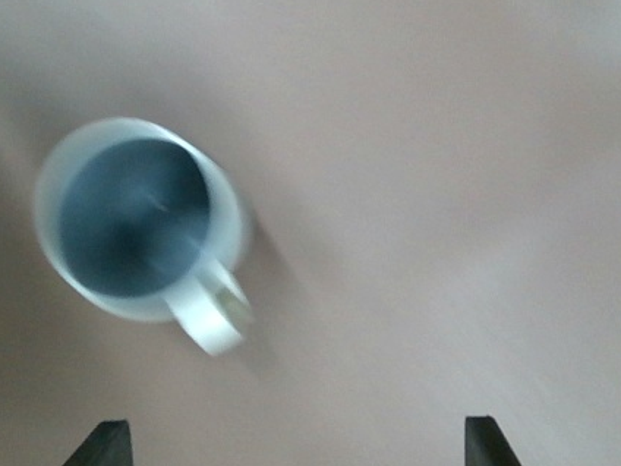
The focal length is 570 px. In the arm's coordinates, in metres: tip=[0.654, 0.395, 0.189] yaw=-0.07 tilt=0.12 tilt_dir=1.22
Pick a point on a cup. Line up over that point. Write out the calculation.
Cup: at (136, 219)
Going straight down, the gripper lands at: (307, 315)
Error right in the picture ~ -0.096 m
Error up in the picture ~ 0.060 m
Picture right, in the arm's axes = (cos(yaw), sin(yaw)) = (cos(-0.07), sin(-0.07)) = (0.998, -0.070)
Picture up, in the arm's axes = (-sin(yaw), cos(yaw)) = (0.070, 0.998)
Move = error right * picture right + error up * picture up = -0.096 * (0.998, -0.070) + 0.060 * (0.070, 0.998) = (-0.092, 0.067) m
Target = tip + move = (0.654, 0.395) + (-0.092, 0.067) = (0.562, 0.462) m
Length of the move = sqrt((-0.092)**2 + 0.067**2) = 0.114 m
Lined up before moving (within 0.02 m)? 0.114 >= 0.02, so no
